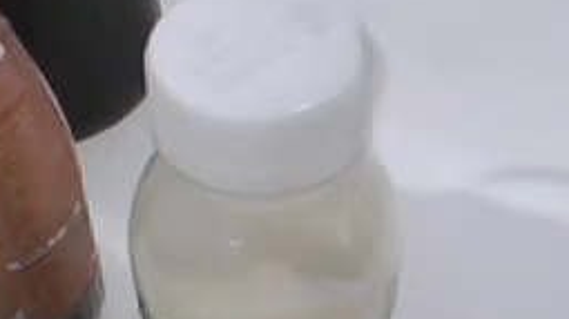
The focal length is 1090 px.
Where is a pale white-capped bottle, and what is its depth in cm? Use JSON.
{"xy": [262, 255], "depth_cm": 19.7}
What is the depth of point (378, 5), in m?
0.42
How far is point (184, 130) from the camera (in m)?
0.18
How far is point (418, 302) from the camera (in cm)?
32.7
